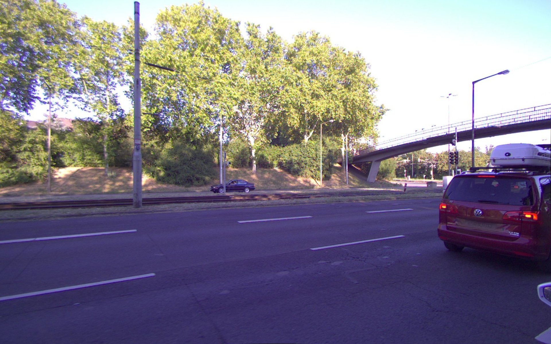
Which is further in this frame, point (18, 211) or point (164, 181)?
point (164, 181)

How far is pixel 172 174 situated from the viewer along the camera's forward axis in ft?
118

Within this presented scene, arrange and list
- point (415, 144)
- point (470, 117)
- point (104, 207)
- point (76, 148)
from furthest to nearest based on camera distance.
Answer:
point (415, 144)
point (76, 148)
point (470, 117)
point (104, 207)

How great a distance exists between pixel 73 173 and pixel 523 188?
1518 inches

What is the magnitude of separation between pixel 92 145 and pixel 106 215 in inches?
1313

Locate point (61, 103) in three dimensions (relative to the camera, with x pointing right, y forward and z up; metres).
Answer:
(-25.85, 33.83, 8.13)

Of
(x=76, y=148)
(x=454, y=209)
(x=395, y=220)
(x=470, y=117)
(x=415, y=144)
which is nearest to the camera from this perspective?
(x=454, y=209)

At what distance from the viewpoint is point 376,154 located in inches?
2019

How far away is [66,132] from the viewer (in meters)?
34.7

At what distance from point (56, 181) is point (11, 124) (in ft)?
21.5

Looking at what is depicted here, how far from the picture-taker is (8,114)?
2774 cm

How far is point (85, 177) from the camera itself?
31.5m

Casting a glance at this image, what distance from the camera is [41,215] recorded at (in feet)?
28.4

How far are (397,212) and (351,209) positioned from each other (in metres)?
1.68

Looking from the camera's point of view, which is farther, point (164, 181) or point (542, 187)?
point (164, 181)

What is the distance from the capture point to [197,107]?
110ft

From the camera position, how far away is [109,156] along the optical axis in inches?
1472

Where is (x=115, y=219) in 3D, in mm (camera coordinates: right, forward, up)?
(-4673, 8125, -1247)

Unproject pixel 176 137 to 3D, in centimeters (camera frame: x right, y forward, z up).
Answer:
(-1368, 3817, 476)

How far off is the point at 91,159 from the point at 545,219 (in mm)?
42260

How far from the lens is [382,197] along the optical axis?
16.5m

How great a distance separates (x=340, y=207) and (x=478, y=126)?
91.4 feet

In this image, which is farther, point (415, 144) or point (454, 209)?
point (415, 144)
